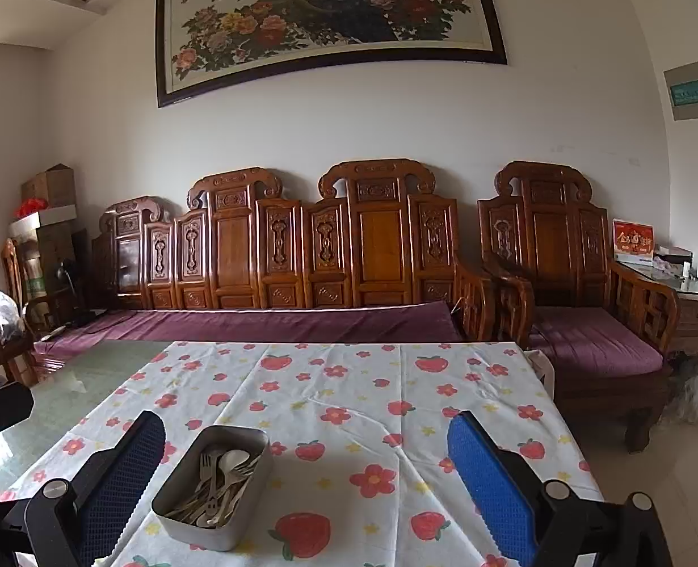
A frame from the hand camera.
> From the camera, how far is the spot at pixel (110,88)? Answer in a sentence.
From where the picture was taken, the spot at pixel (110,88) is about 1.55 metres away.
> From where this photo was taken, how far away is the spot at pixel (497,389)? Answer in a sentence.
From the viewpoint of this photo, the spot at pixel (497,389) is 0.67 metres away.
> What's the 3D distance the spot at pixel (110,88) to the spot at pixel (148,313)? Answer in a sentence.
In the real scene, the spot at pixel (110,88) and the spot at pixel (148,313) are separated by 1.47 metres, point to point.
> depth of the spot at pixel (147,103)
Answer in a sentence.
Looking through the camera, the spot at pixel (147,103) is about 1.57 metres away.
